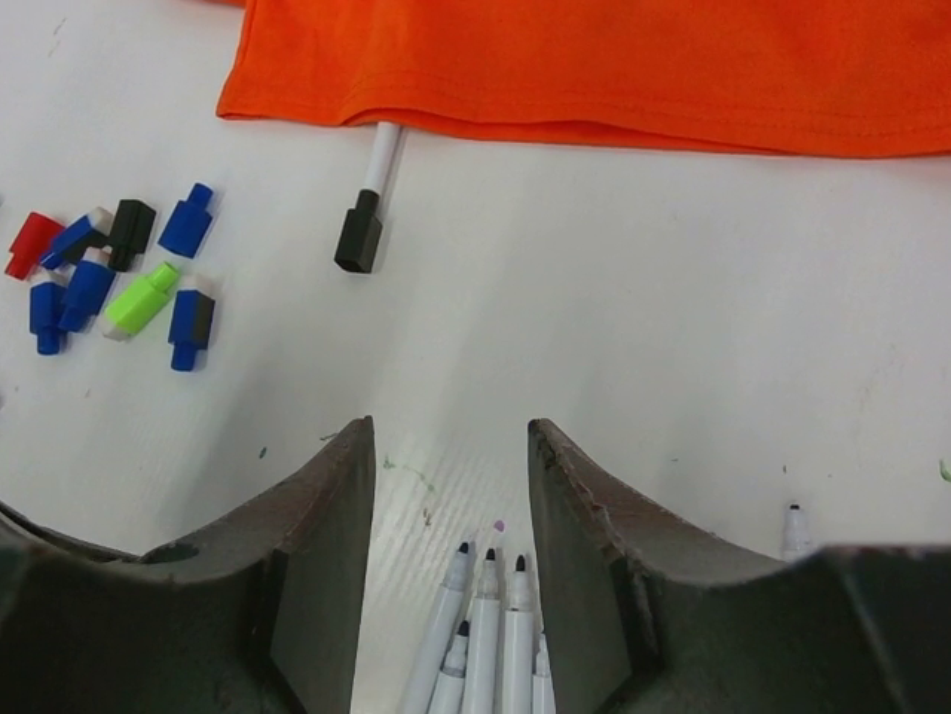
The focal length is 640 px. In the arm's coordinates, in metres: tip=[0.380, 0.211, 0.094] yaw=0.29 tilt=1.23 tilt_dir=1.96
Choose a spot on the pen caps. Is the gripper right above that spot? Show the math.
Pen caps: pixel (86, 292)
Where the gripper would land: (514, 480)
Gap right in the image: about -0.193 m
Gap up in the image: about 0.090 m
Image right, in the arm's axes = (cos(yaw), sin(yaw)) = (cos(0.29), sin(0.29)) = (0.958, 0.286)
Image up, in the arm's axes = (-sin(yaw), cos(yaw)) = (-0.286, 0.958)
Move = gap right * image right + gap up * image up = -0.193 * (0.958, 0.286) + 0.090 * (-0.286, 0.958) = (-0.211, 0.031) m
Goal = tip + move = (0.380, 0.211) + (-0.211, 0.031) = (0.169, 0.242) m
Length of the move = sqrt((-0.211)^2 + 0.031^2) = 0.213 m
Lined up (within 0.02 m)? 0.213 >= 0.02, so no
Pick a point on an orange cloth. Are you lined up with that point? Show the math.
Orange cloth: pixel (722, 75)
Where the gripper would land: (514, 480)
Gap right in the image: about 0.084 m
Gap up in the image: about 0.142 m
Image right, in the arm's axes = (cos(yaw), sin(yaw)) = (cos(0.29), sin(0.29)) = (0.958, 0.286)
Image up, in the arm's axes = (-sin(yaw), cos(yaw)) = (-0.286, 0.958)
Move = gap right * image right + gap up * image up = 0.084 * (0.958, 0.286) + 0.142 * (-0.286, 0.958) = (0.040, 0.160) m
Goal = tip + move = (0.380, 0.211) + (0.040, 0.160) = (0.420, 0.371) m
Length of the move = sqrt(0.040^2 + 0.160^2) = 0.165 m
Lined up (within 0.02 m)? 0.165 >= 0.02, so no
